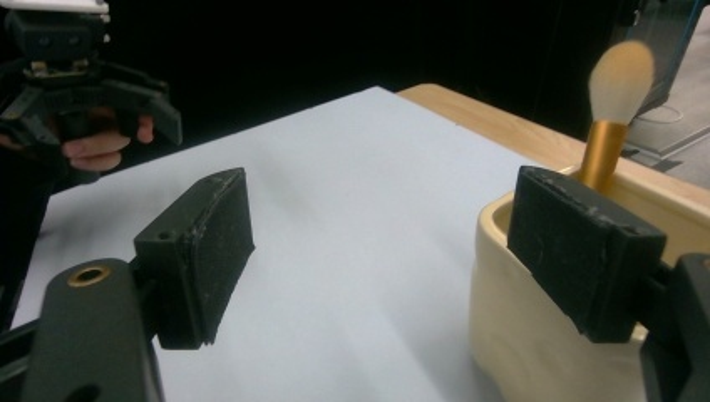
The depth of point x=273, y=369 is 24.0 cm.
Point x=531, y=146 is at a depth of 43.8 cm.
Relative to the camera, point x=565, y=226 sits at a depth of 8.5 cm.
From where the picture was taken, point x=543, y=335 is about 14.0 cm away.
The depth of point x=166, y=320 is 7.5 cm.
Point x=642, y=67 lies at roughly 15.9 cm from the camera.
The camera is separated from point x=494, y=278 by 15.9 cm.
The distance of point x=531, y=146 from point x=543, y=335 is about 35.1 cm.
